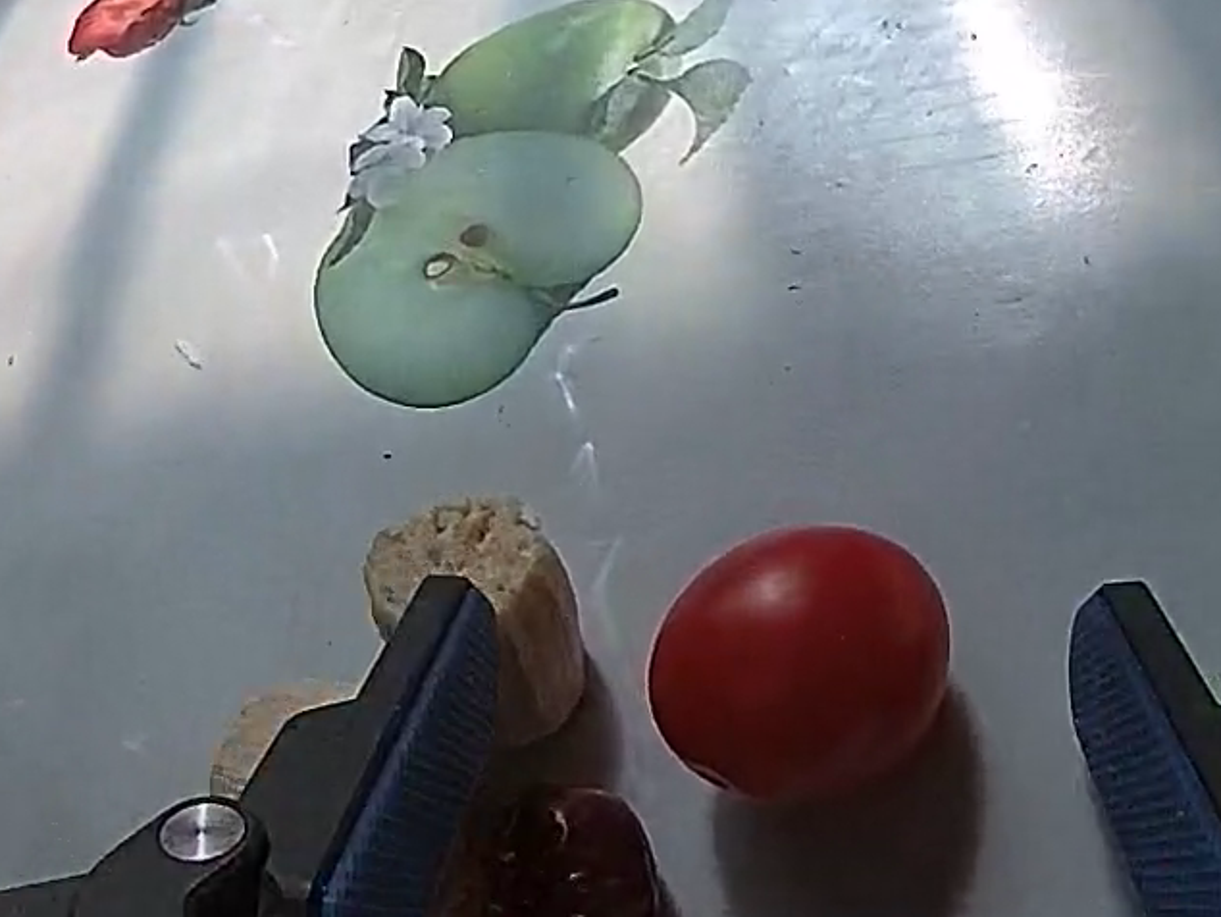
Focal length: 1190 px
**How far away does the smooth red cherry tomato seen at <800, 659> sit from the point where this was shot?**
about 11.1 centimeters

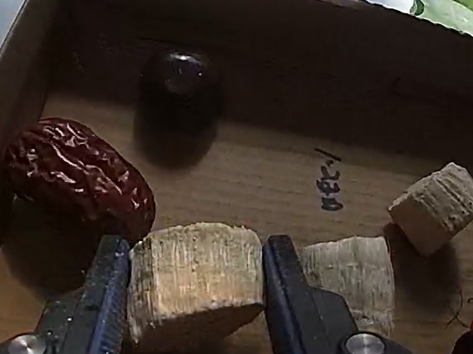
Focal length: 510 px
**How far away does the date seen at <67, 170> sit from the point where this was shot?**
about 12.6 centimeters

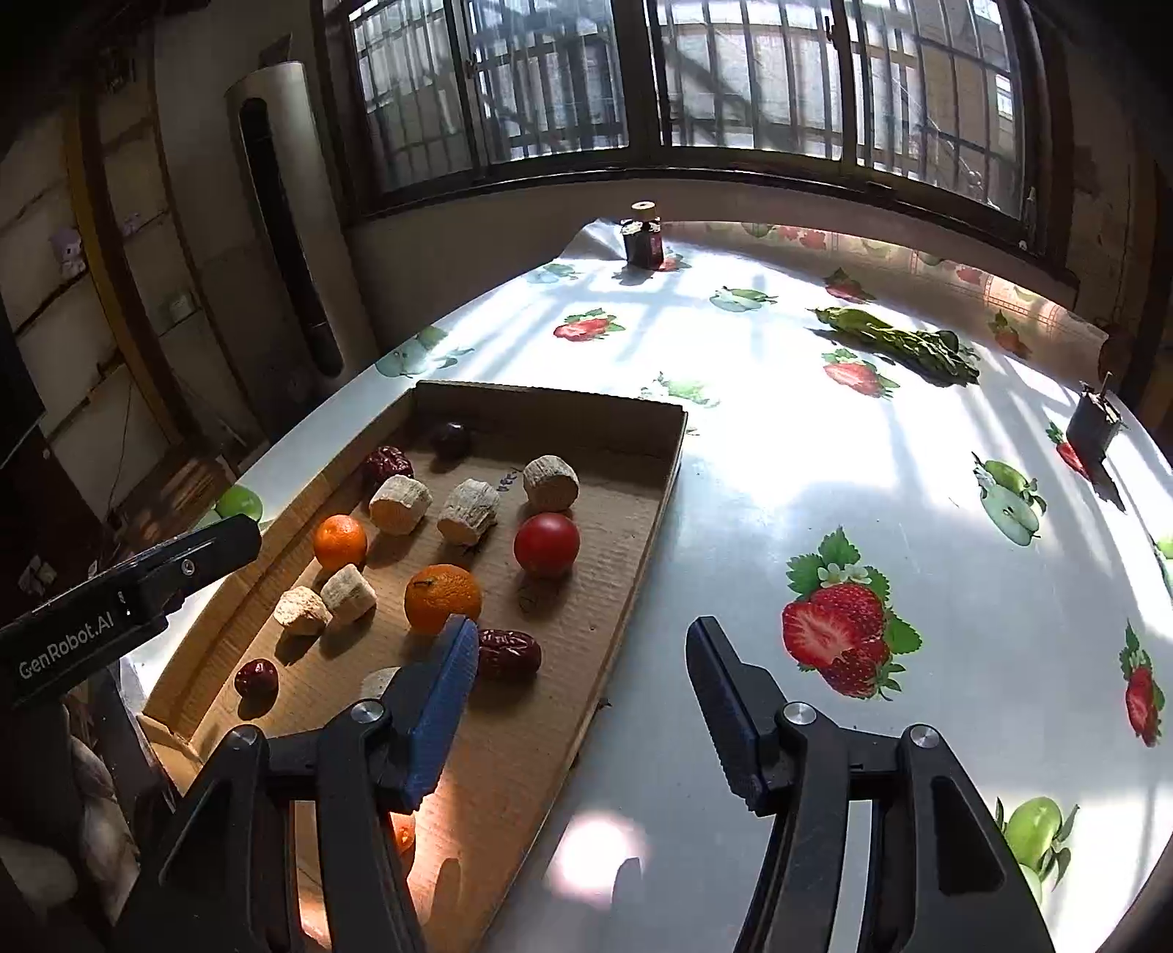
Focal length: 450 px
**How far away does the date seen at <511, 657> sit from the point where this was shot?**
about 17.1 centimeters

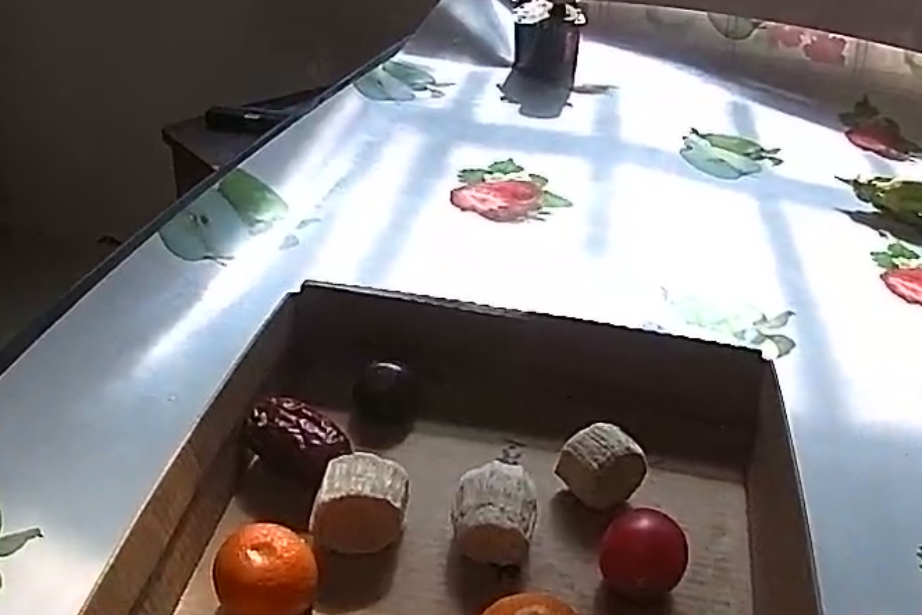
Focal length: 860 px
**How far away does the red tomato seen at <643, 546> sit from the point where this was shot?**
about 26.9 centimeters

